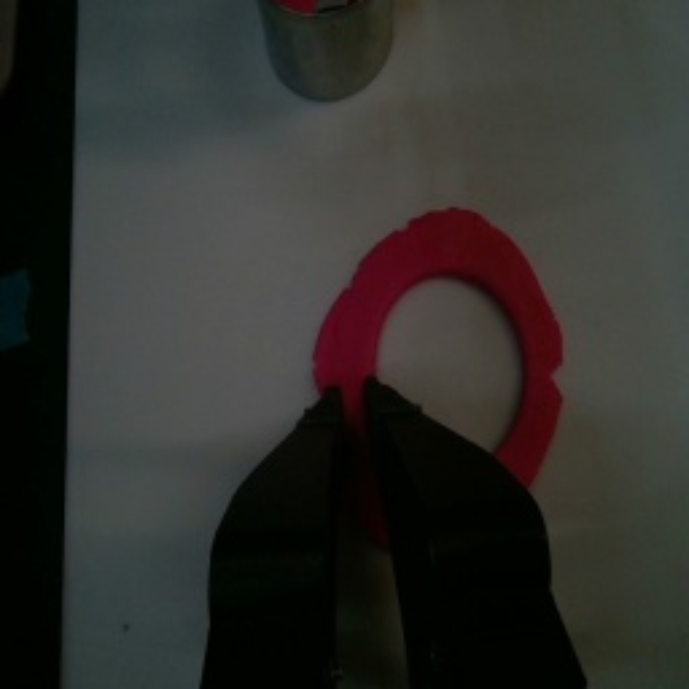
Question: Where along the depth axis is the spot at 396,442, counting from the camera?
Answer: 0.102 metres.

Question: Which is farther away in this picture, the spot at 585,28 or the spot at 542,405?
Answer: The spot at 585,28.

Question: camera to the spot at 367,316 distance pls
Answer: 0.153 metres.

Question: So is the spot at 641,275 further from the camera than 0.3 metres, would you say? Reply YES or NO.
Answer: NO.

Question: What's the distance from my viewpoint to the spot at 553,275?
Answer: 0.157 metres.

